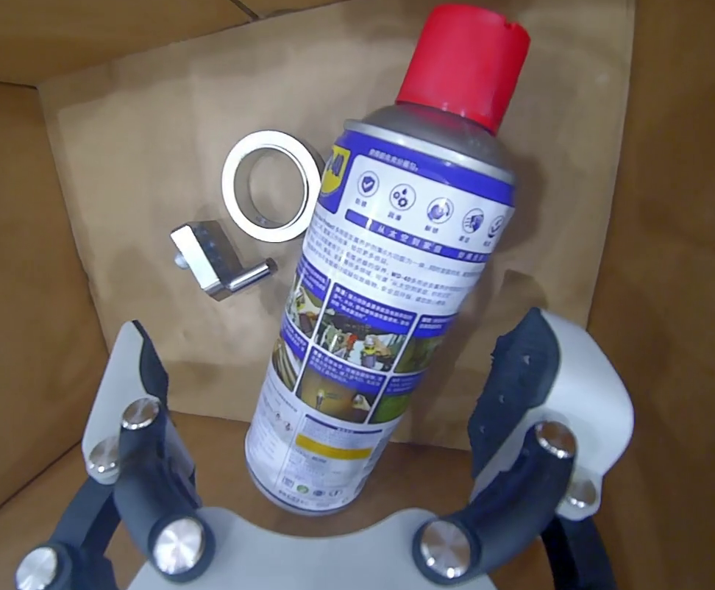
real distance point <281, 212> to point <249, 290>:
4.9 centimeters.
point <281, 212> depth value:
17.4 centimeters.
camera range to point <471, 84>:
10.2 centimeters.
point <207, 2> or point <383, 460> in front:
Point <207, 2>.
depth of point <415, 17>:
13.8 centimeters.
